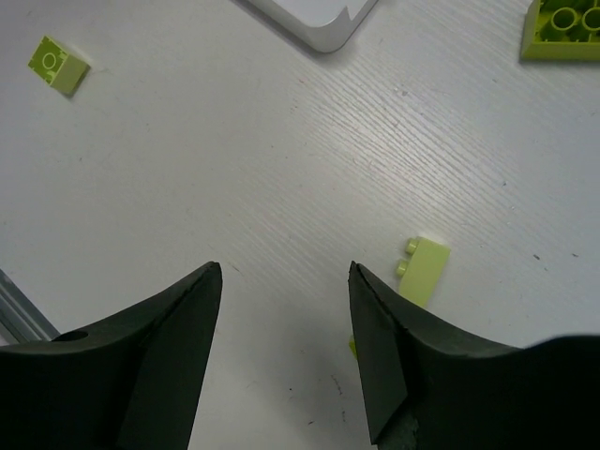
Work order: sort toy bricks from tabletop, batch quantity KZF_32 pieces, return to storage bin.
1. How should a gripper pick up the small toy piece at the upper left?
Grip opposite sides gently
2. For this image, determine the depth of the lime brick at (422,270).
Approx. 0.223 m
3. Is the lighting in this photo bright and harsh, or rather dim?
Rather dim
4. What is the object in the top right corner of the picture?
A lime green toy brick
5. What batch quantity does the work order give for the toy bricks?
The batch quantity is KZF_32 pieces.
